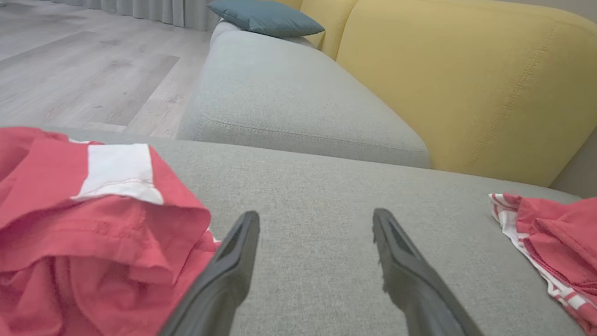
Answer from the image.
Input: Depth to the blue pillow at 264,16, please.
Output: Along the camera's viewing axis, the blue pillow at 264,16 is 1509 millimetres out.
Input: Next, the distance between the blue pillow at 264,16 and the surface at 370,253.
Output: The estimated distance from the surface at 370,253 to the blue pillow at 264,16 is 1532 millimetres.
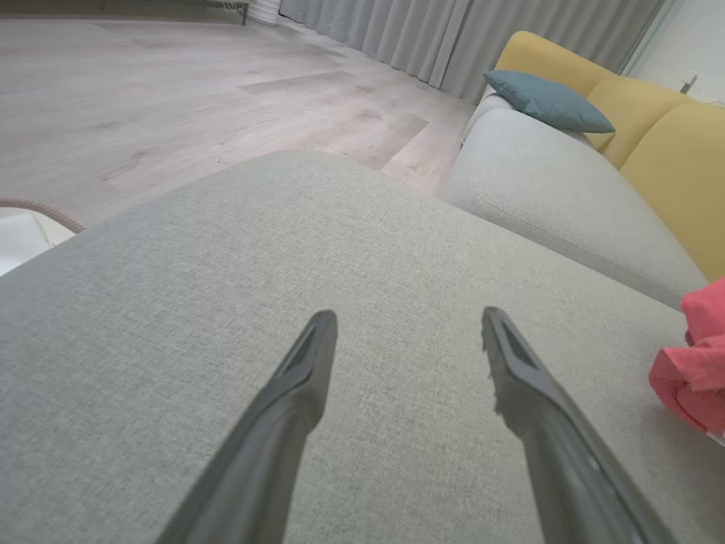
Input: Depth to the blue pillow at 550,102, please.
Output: Along the camera's viewing axis, the blue pillow at 550,102 is 1470 millimetres out.
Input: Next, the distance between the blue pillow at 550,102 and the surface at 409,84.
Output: The estimated distance from the surface at 409,84 to the blue pillow at 550,102 is 1850 millimetres.
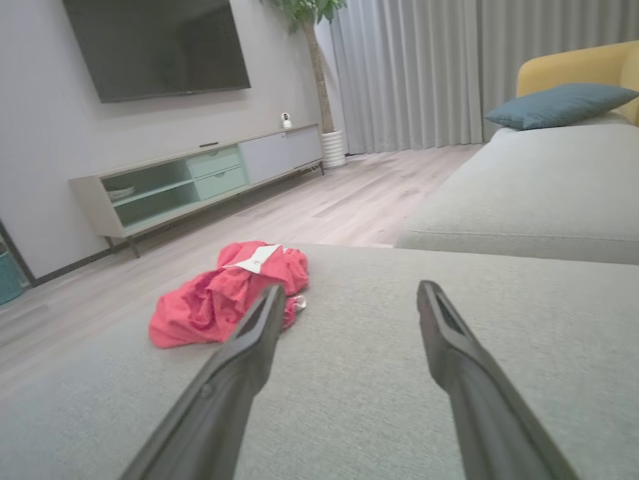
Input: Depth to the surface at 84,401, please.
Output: Along the camera's viewing axis, the surface at 84,401 is 327 millimetres out.
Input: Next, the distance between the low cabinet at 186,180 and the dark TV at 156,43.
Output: The estimated distance from the dark TV at 156,43 to the low cabinet at 186,180 is 901 millimetres.
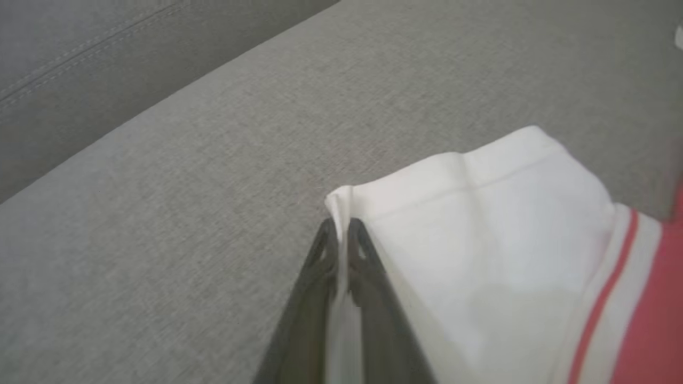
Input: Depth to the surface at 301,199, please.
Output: Along the camera's viewing axis, the surface at 301,199 is 108 millimetres out.
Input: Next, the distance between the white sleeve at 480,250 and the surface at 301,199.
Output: The estimated distance from the surface at 301,199 to the white sleeve at 480,250 is 71 millimetres.
